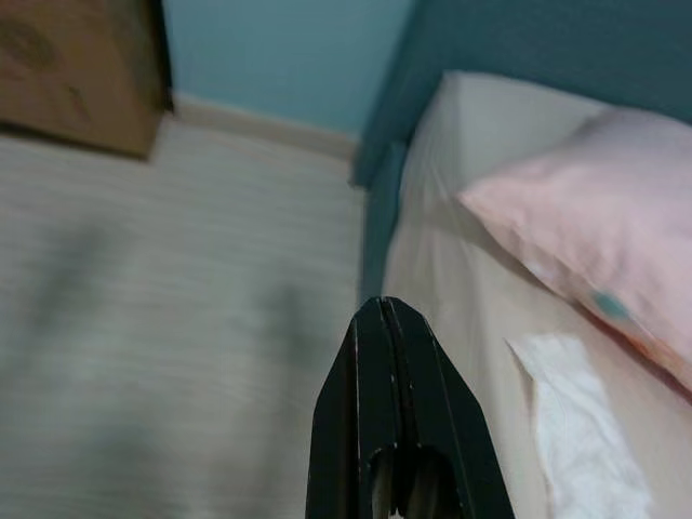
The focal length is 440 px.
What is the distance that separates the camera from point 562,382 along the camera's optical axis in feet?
1.227

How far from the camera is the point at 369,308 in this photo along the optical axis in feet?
0.321

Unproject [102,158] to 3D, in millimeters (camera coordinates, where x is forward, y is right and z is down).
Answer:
(890, -508, -202)

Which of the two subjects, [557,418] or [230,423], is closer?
[557,418]

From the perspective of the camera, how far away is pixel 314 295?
2.893 ft

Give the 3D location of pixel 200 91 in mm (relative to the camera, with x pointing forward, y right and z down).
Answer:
(888, -304, -339)

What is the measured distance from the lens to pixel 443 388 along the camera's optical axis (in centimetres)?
7.5

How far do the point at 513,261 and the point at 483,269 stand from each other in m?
0.034

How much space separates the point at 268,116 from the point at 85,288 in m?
0.495

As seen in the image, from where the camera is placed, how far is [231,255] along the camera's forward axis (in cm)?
87.4

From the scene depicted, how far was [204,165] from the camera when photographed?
94.7 centimetres

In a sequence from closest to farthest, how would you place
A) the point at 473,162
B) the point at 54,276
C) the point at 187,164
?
the point at 473,162
the point at 54,276
the point at 187,164

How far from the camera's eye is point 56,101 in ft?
2.481

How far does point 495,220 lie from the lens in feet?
1.203

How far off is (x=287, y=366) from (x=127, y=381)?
0.289 m

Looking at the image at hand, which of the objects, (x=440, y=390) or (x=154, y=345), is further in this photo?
(x=154, y=345)

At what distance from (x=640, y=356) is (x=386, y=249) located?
408 millimetres

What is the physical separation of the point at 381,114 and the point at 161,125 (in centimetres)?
49.8

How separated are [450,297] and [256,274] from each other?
1.733ft

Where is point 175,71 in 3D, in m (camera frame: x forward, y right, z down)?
(0.850, -0.340, -0.363)

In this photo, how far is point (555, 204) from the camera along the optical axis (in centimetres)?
35.7

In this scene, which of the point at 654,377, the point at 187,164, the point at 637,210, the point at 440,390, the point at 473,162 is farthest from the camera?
the point at 187,164
